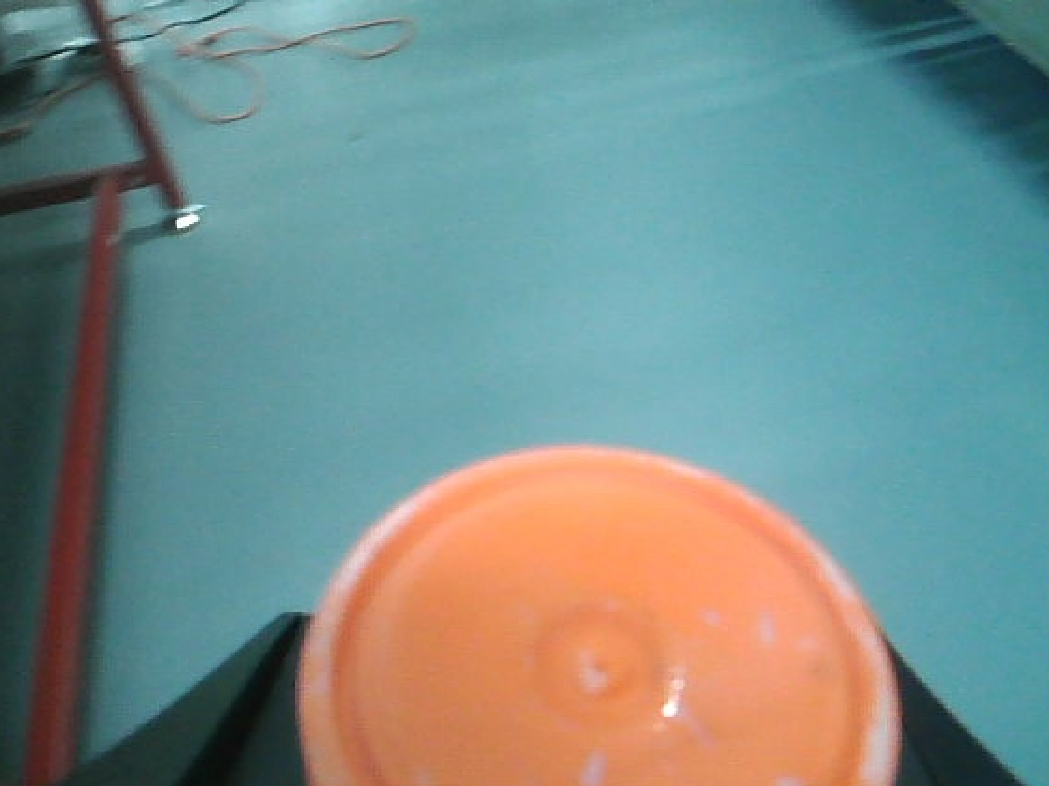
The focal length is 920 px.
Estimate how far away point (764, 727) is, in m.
0.097
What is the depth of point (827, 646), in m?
0.104
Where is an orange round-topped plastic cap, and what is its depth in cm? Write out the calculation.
Position in the image: (592, 676)
Endpoints: (301, 672), (891, 672)
Size in the image = 891 - 301 = 590 px
Physical size ≈ 6.5 cm
Depth = focal length * physical size / size in the image = 920 * 6.5 / 590 = 10.1 cm
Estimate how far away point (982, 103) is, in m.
1.908
